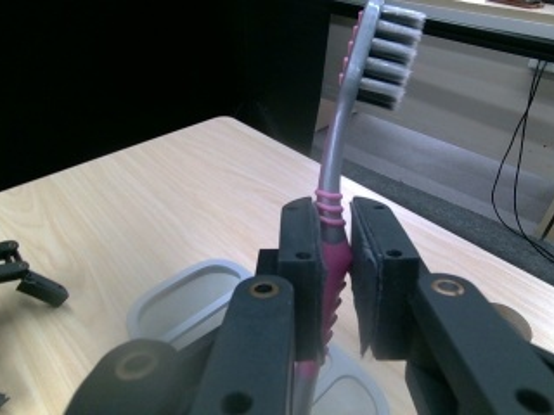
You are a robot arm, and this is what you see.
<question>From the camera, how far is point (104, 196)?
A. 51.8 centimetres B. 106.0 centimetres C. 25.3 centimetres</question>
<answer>A. 51.8 centimetres</answer>
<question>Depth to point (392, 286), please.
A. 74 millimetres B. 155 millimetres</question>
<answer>A. 74 millimetres</answer>
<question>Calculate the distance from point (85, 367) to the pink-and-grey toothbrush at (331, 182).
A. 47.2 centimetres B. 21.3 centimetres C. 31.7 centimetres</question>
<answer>C. 31.7 centimetres</answer>
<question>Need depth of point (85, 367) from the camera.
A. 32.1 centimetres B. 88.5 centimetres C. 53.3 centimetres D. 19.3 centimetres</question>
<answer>A. 32.1 centimetres</answer>
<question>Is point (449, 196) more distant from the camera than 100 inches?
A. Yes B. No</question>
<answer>B. No</answer>
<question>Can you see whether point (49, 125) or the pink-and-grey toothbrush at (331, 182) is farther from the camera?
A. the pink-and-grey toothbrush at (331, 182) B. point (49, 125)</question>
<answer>B. point (49, 125)</answer>
